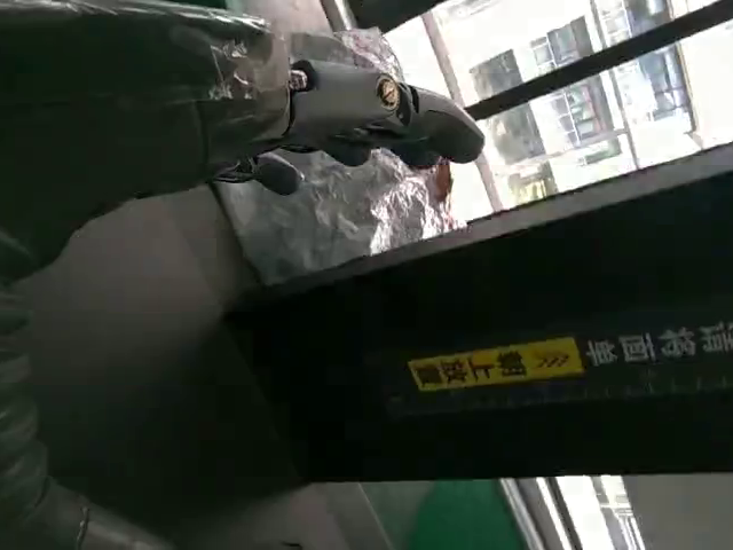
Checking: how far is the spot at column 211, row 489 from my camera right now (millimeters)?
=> 303
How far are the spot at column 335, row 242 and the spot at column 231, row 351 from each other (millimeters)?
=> 130
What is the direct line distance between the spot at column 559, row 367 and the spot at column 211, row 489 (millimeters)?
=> 221
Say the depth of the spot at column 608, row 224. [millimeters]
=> 226
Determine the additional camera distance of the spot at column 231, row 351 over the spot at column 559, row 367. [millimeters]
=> 86
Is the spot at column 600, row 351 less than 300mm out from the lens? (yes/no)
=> Yes
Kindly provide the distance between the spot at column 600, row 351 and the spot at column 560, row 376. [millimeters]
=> 26
